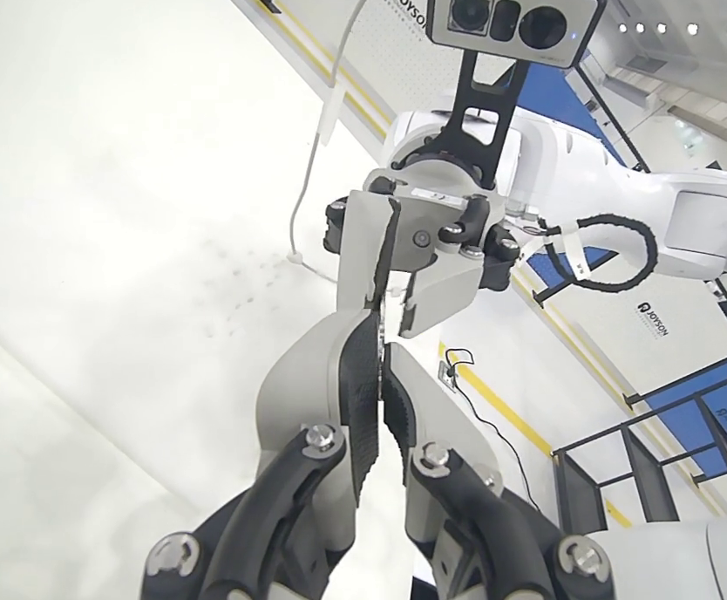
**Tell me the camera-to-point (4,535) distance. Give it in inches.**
I'd say 6.3 in.

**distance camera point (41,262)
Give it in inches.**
Its depth is about 9.3 in.

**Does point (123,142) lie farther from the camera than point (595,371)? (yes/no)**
no

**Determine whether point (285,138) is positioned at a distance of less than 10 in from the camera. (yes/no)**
no

